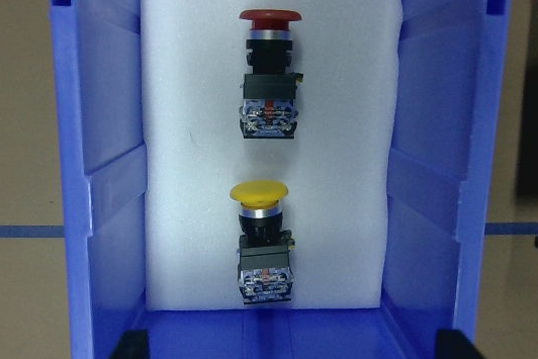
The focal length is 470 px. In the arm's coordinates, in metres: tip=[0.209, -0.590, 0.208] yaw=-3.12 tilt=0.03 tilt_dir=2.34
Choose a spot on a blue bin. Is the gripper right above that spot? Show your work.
Blue bin: at (359, 358)
Going straight down, the gripper lands at: (275, 228)
Gap right in the image ≈ 0.050 m
Gap up in the image ≈ -0.080 m
Image right, in the arm's axes = (cos(yaw), sin(yaw)) = (cos(-3.12), sin(-3.12)) = (-1.000, -0.022)
Image up, in the arm's axes = (-sin(yaw), cos(yaw)) = (0.022, -1.000)
Move = gap right · image right + gap up · image up = 0.050 · (-1.000, -0.022) + (-0.080) · (0.022, -1.000) = (-0.052, 0.079) m
New position = tip + move = (0.209, -0.590) + (-0.052, 0.079) = (0.157, -0.511) m
Length of the move = √((-0.052)² + 0.079²) = 0.095 m
Lined up (within 0.02 m)? 0.095 ≥ 0.02, so no
